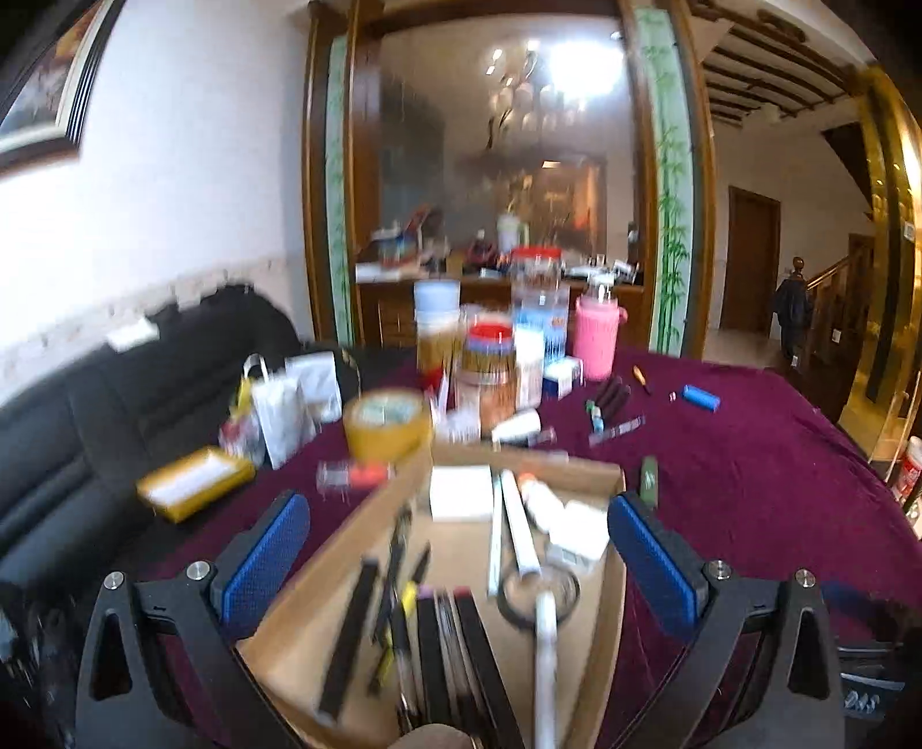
<question>Seen through the front of a slide of this image, which side holds the blue lighter, left or right?</question>
<answer>right</answer>
<question>Moving straight at a fixed speed, which of the blue lighter or the white tube would take the camera more seconds to touch?</question>
<answer>the blue lighter</answer>
<question>Which way does the blue lighter slide in the picture if it's pulled away from the white block at (461, 492), left or right?</question>
<answer>right</answer>
<question>Trimming the image upward from its lower edge, which of the white tube or the pink bottle at (596, 337) is the first to be trimmed off?</question>
<answer>the white tube</answer>
